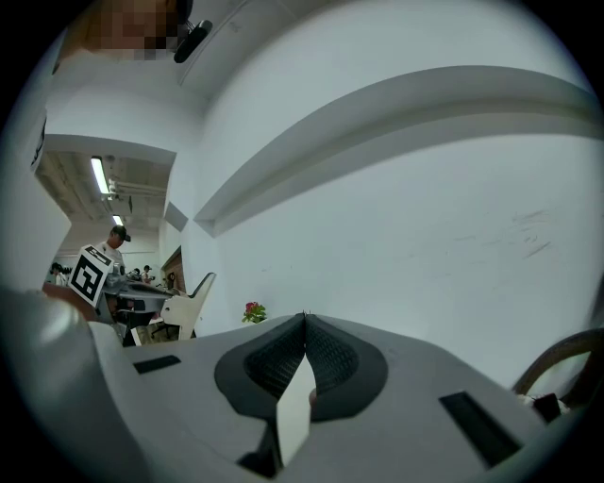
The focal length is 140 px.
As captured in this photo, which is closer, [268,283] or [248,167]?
[248,167]

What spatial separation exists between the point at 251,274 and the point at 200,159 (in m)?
1.055

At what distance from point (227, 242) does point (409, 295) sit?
1.031 meters

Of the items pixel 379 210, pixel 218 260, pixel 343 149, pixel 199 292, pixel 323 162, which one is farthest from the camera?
pixel 218 260

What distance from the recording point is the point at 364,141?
430 millimetres

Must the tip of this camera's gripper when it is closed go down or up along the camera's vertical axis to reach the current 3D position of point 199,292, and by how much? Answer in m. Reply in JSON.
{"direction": "down", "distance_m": 0.040}

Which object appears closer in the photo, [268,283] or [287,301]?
[287,301]

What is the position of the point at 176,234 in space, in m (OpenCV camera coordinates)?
(-1.746, -0.123, 1.581)

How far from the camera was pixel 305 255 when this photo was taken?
56.8 cm

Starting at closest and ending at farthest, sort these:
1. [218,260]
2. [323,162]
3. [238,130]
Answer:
[323,162], [238,130], [218,260]

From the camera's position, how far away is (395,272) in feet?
1.275

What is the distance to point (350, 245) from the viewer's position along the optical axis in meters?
0.469

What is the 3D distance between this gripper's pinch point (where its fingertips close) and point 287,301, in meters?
0.562

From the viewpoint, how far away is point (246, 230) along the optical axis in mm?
793

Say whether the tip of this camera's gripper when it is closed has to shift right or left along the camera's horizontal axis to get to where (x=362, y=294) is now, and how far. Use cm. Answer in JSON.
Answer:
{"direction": "right", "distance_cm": 20.5}

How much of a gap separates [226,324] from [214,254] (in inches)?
22.83

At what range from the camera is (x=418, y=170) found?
13.47 inches

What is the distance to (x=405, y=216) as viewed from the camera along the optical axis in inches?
14.70

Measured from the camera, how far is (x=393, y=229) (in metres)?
0.395

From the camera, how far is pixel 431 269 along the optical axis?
0.330 m

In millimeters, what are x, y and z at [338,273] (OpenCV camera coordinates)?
(123, 106, 492)

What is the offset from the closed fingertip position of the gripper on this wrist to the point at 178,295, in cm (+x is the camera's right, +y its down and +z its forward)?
(-21.0, 3.8, 8.6)

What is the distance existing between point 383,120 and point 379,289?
1.957 ft

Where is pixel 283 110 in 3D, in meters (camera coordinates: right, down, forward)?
(-0.076, -0.497, 0.418)

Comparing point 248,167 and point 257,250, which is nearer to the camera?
point 248,167

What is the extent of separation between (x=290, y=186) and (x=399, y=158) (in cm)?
44.5

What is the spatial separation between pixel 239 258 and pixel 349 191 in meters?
0.727
